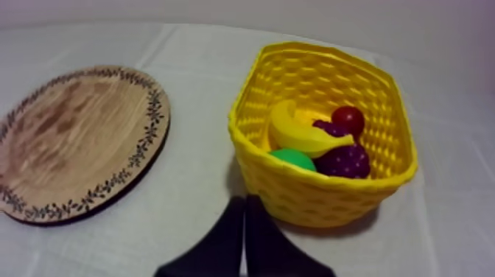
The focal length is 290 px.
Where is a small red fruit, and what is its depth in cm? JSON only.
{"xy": [348, 118], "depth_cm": 36.1}
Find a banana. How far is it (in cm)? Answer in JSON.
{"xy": [298, 132], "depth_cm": 30.5}
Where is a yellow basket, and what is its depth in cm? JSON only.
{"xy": [325, 193], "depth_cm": 21.8}
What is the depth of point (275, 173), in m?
0.220
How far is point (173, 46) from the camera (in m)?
0.521
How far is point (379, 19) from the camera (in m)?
0.544
